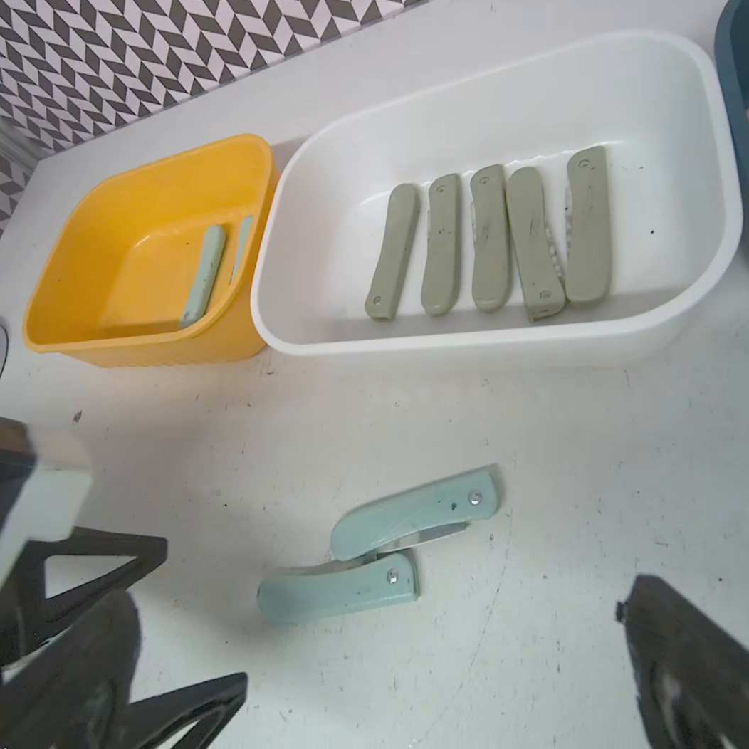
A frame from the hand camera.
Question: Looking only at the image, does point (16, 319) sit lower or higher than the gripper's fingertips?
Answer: higher

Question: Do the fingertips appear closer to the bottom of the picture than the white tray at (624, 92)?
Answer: yep

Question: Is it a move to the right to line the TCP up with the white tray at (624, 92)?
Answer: yep

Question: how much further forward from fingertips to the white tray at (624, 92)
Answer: roughly 235 millimeters

